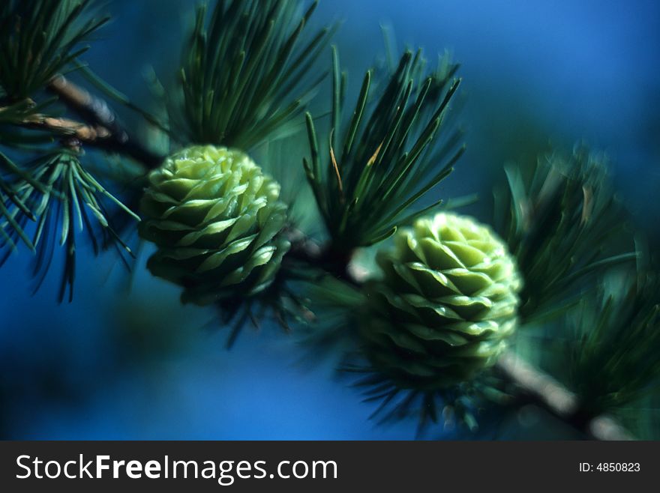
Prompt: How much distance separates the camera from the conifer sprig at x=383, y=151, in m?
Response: 0.145

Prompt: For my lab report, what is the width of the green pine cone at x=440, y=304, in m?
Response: 0.023

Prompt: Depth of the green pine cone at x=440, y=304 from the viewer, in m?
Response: 0.148

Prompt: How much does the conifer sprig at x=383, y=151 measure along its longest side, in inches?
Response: 1.3

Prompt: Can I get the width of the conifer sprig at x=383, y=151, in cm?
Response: 2.2

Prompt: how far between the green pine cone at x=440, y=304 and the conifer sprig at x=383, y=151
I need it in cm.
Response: 2.5

